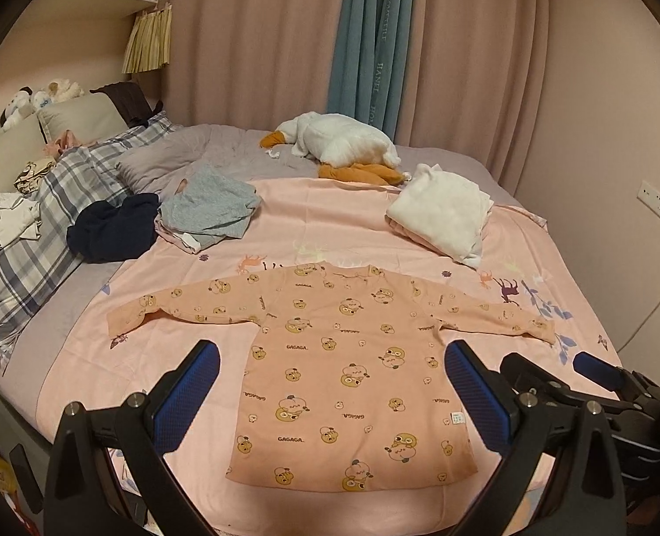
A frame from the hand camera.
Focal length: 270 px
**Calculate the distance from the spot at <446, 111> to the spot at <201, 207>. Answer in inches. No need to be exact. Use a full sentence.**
The distance of the spot at <446, 111> from the spot at <201, 207> is about 51 inches.

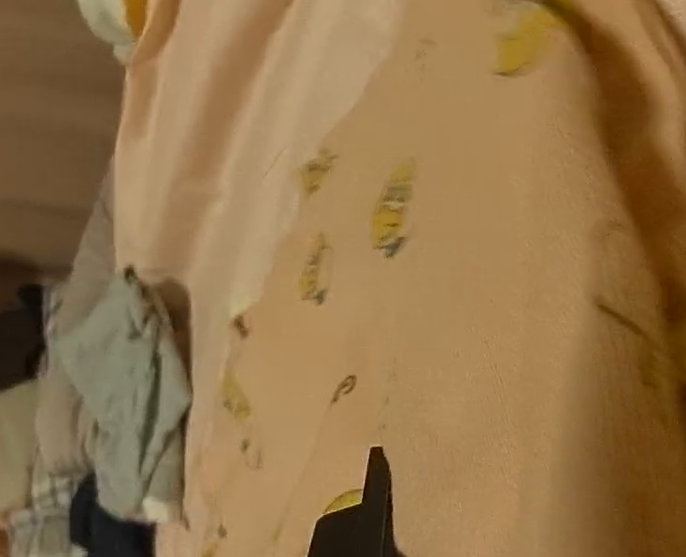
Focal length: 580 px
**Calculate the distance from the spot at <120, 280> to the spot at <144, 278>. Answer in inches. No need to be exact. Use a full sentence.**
The distance of the spot at <120, 280> from the spot at <144, 278> is about 1 inch.

